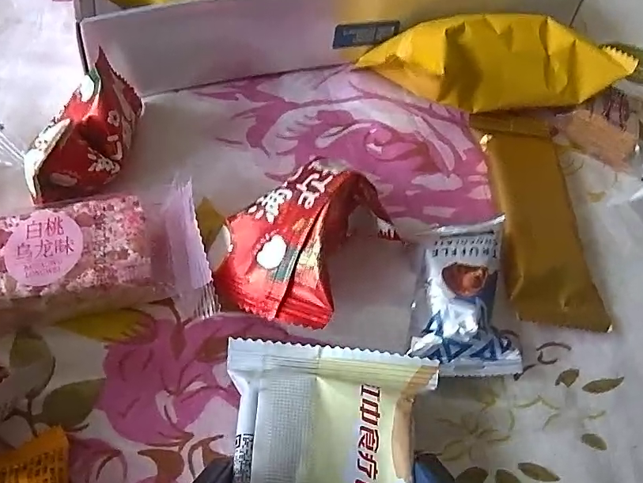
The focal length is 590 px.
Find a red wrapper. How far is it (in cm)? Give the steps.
Location: (296, 246)
Edge pixels: (254, 315), (335, 165)
Span in pixels = √((335 − 254)² + (315 − 165)²) = 170 px
Actual span ≈ 5.5 cm
Depth = focal length × actual span ÷ span in pixels = 590 × 5.5 ÷ 170 = 19.1 cm
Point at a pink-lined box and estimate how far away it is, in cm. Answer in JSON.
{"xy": [200, 39], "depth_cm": 22.2}
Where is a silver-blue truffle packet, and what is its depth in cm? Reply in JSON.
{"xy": [463, 302], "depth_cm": 18.9}
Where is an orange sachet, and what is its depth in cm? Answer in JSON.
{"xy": [5, 482], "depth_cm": 15.3}
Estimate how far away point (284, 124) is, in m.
0.241
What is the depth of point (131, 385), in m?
0.181
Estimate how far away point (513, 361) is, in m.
0.187
